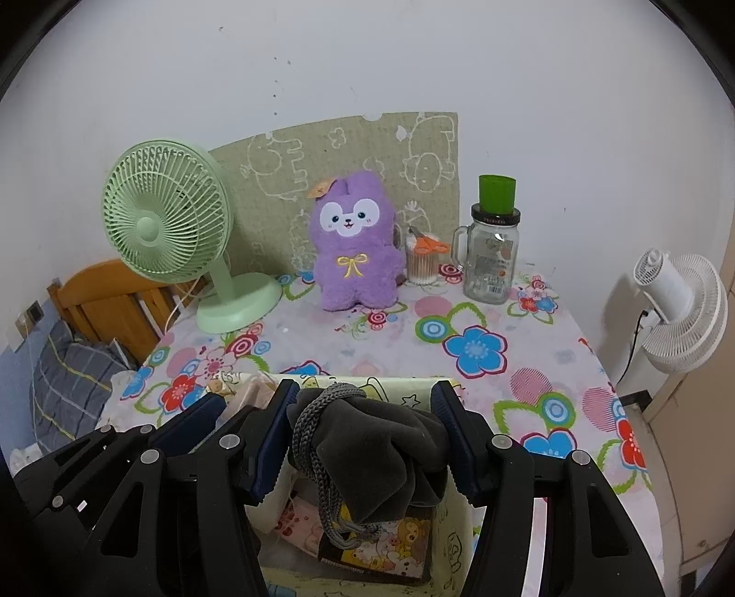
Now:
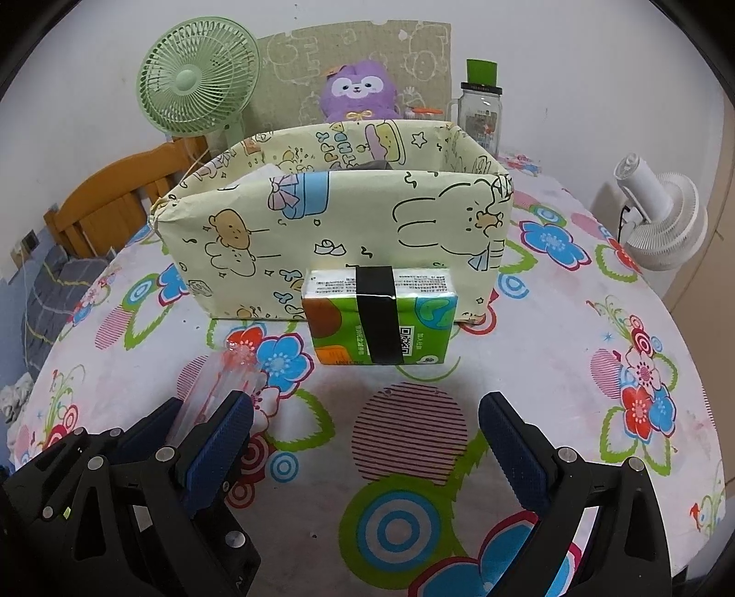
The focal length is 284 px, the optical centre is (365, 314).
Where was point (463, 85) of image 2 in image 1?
[473, 213]
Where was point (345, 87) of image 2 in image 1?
[335, 219]
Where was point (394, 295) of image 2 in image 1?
out of view
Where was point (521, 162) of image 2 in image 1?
[536, 294]
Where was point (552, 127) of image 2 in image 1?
[570, 230]
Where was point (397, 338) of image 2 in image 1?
out of view
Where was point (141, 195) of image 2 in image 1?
[138, 298]
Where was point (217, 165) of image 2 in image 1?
hidden
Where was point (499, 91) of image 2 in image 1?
[516, 219]
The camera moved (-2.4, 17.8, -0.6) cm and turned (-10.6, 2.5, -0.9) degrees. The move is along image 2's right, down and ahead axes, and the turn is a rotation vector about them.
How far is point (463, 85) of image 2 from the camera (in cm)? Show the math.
Match in image 1: (473, 213)
Lens distortion: too large to triangulate
Estimated depth ≈ 33.1 cm
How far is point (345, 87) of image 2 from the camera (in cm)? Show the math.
Match in image 1: (335, 219)
Lens distortion: too large to triangulate
Estimated depth ≈ 37.3 cm
